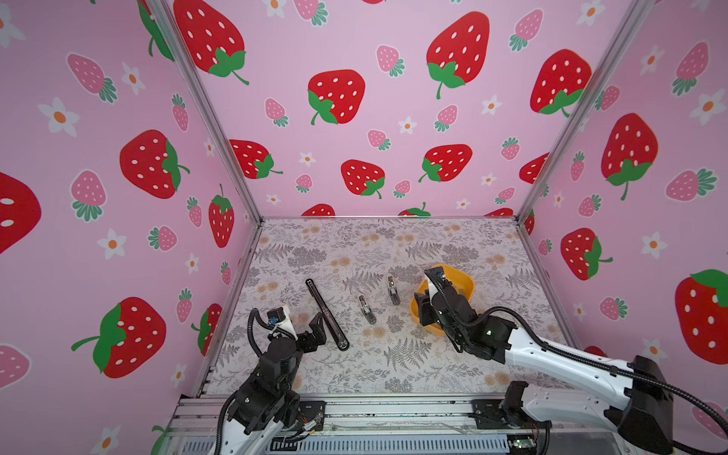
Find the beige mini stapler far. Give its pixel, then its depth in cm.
(392, 290), 98.7 cm
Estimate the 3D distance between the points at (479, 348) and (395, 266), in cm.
56.3
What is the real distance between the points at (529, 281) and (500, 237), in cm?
22.8
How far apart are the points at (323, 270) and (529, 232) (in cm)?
91.5
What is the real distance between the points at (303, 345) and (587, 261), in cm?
90.5
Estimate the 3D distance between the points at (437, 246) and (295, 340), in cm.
68.6
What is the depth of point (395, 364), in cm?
84.8
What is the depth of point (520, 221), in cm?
126.2
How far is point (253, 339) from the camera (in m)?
0.536
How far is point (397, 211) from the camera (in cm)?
125.3
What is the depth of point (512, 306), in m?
0.969
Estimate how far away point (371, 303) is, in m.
0.971
